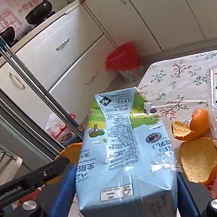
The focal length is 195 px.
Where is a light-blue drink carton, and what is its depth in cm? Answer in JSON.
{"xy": [124, 160], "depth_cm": 10.5}
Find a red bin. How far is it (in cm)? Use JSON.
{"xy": [124, 59], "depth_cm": 136.8}
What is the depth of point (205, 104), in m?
0.30
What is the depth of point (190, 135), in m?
0.24
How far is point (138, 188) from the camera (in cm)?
8.5
